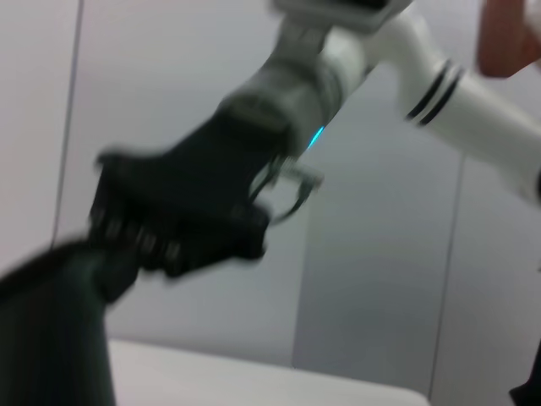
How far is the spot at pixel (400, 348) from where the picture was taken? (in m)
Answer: 1.300 metres.
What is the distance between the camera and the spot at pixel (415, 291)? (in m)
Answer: 1.298 metres.
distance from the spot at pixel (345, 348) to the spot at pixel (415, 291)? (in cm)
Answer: 22.6 centimetres.
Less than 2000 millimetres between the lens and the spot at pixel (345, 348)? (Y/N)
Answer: Y.
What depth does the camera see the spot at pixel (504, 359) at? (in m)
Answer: 1.308 metres.
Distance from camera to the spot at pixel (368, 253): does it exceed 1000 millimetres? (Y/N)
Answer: Y.
